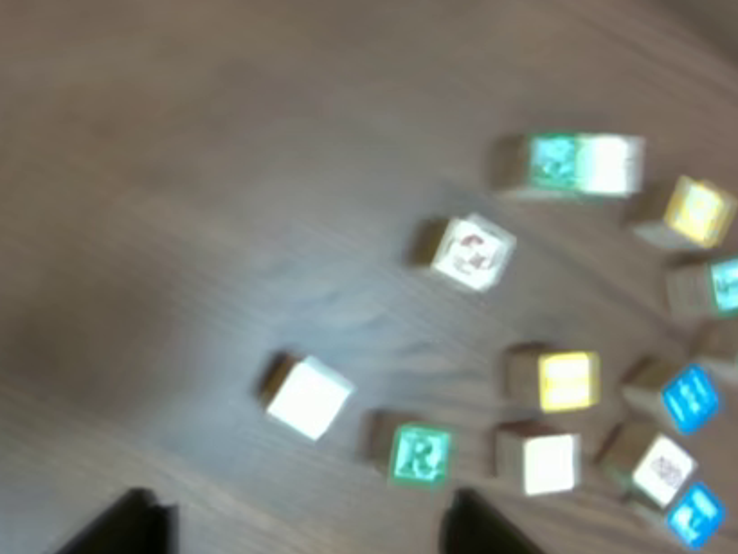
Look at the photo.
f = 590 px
- Can you tell me whether the green-bordered cube at pixel (560,166) is more than 19 inches from the gripper's fingertips in a straight line?
[A] No [B] Yes
- A
- is the blue-faced cube at pixel (668,391) left of your jaws?
[A] Yes [B] No
- B
- Toward the green-bordered cube at pixel (560,166), does the blue-faced cube at pixel (668,391) need to move up or down in the image?
[A] up [B] down
- A
